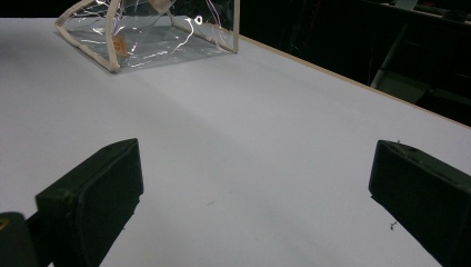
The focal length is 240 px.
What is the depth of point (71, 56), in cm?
35.1
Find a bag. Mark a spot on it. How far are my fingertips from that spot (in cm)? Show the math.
Where the fingertips would meet: at (254, 147), depth ~ 11.2 cm
Bag: at (150, 33), depth ~ 42.4 cm
Forward = object depth - fingertip depth = 42.4 - 11.2 = 31.2 cm
Right of the fingertips ~ -15.8 cm
Down from the fingertips ~ -18.1 cm
Total distance = sqrt(forward**2 + right**2 + down**2) = sqrt(31.2**2 + (-15.8)**2 + (-18.1)**2) = 39.4 cm
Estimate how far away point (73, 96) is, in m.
0.268
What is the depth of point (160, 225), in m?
0.160
